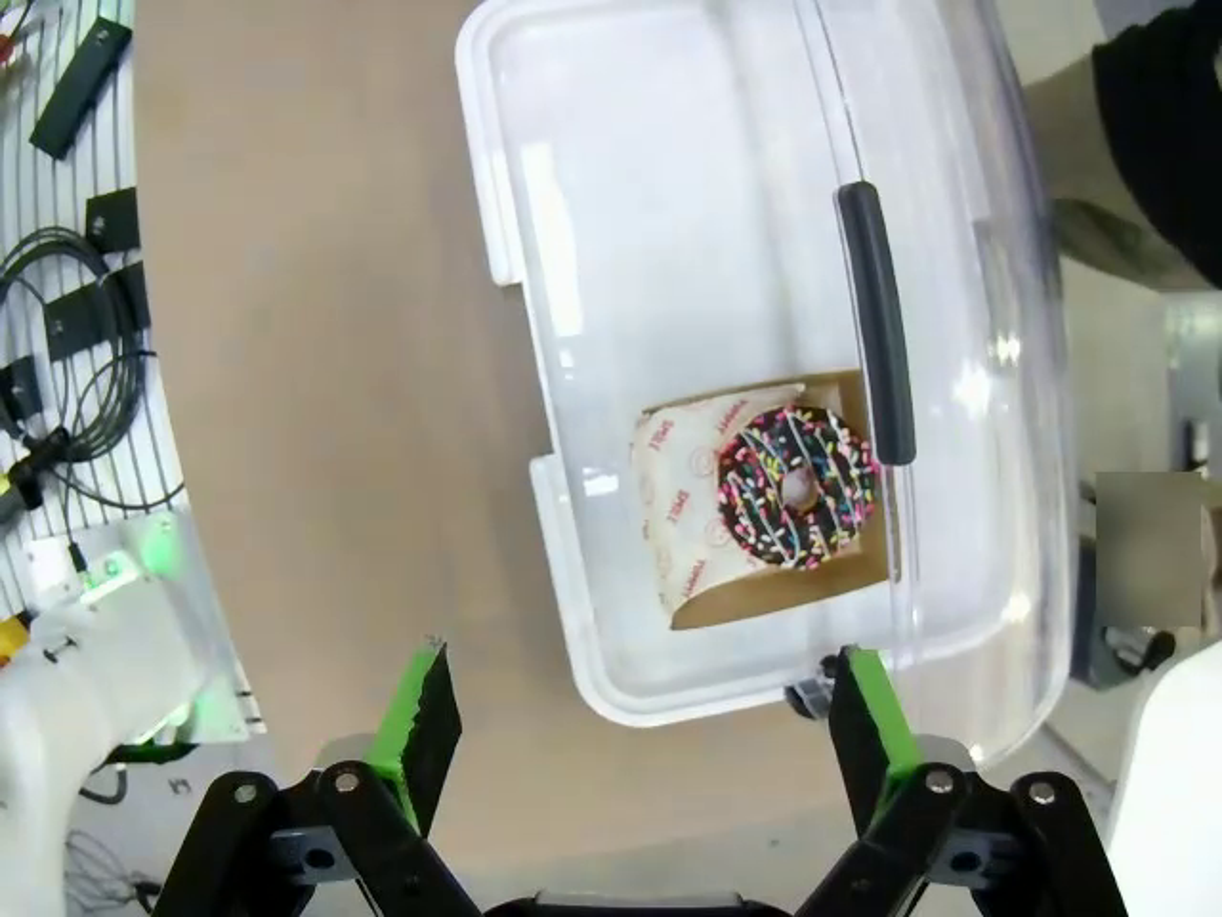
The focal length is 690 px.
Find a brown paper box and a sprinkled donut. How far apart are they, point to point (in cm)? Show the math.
Brown paper box: pixel (770, 591), depth ≈ 40.2 cm
Sprinkled donut: pixel (795, 444), depth ≈ 36.8 cm
Difference in the image plane ≈ 8.7 cm
Depth difference = 40.2 − 36.8 = 3.4 cm
Straight-line distance = √(difference in the image plane² + depth difference²) = √(8.7² + 3.4²) = 9.3 cm
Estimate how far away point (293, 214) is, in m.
0.374
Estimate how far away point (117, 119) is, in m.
0.480
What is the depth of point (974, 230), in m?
0.378
